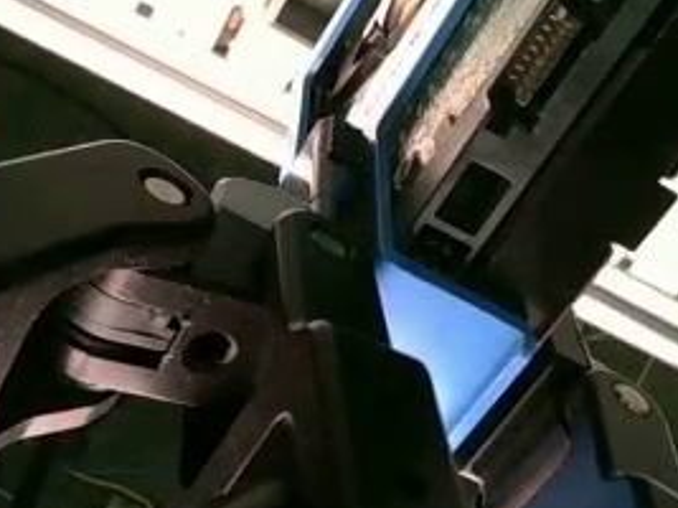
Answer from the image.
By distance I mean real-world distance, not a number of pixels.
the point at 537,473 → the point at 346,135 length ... 6.0 cm
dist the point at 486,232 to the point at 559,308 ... 1.5 cm
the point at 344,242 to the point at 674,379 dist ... 155.3 cm
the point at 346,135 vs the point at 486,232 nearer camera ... the point at 486,232
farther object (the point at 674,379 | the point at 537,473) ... the point at 674,379
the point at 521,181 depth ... 13.2 cm
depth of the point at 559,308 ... 13.8 cm
